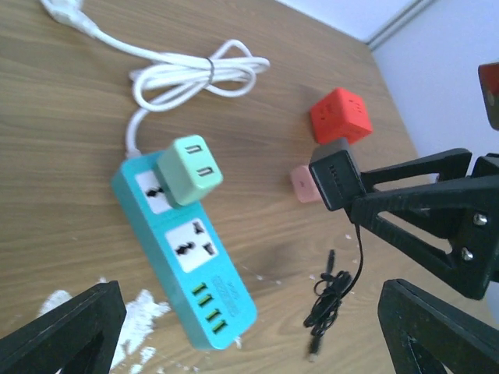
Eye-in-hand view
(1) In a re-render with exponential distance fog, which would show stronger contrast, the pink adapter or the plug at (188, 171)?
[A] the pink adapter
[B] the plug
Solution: B
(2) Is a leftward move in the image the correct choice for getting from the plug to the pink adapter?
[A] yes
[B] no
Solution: B
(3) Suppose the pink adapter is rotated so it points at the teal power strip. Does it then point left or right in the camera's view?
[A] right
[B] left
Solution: B
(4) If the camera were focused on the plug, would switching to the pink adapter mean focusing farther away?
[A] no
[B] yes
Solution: B
